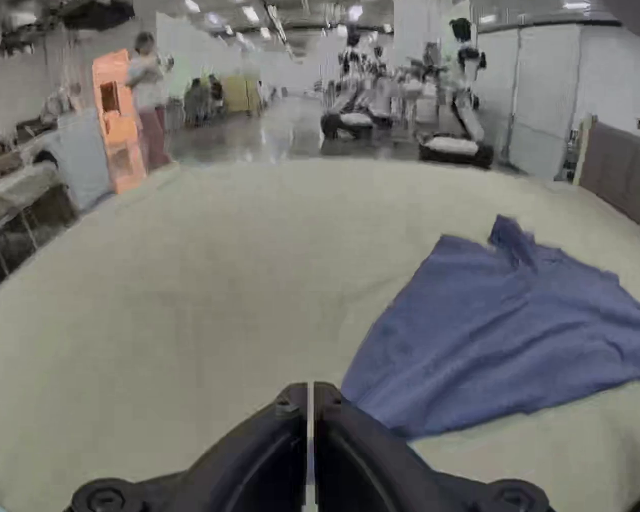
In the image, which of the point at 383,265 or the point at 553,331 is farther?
the point at 383,265

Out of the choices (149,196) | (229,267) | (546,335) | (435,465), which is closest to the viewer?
(435,465)

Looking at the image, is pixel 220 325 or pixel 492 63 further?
pixel 492 63

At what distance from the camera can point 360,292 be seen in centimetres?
39.9

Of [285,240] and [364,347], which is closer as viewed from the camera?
[364,347]

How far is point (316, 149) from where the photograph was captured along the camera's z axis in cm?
341.3

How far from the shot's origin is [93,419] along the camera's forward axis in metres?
0.208

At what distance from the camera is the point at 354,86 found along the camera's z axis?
3416 mm

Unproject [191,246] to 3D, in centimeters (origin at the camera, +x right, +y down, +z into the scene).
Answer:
(-24.2, -1.8, 50.9)

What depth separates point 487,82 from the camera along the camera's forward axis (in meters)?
3.095

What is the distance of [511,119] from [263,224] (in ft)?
12.078

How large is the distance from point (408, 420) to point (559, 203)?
3.345 feet

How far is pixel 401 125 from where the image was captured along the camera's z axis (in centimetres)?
441.3

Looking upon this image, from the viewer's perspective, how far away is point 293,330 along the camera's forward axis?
1.105 feet

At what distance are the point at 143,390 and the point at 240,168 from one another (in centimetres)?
84.9

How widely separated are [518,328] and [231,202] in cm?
65.8

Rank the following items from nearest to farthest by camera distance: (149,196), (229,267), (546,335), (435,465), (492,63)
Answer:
(435,465) → (546,335) → (229,267) → (149,196) → (492,63)

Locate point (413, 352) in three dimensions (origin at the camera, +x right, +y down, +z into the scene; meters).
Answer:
(0.106, 0.108, 0.302)

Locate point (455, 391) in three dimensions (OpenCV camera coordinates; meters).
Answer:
(0.140, 0.138, 0.253)

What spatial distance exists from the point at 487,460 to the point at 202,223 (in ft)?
2.077

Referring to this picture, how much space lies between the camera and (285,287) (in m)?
0.407

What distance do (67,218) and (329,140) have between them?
3277 millimetres

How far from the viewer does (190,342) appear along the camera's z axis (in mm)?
313
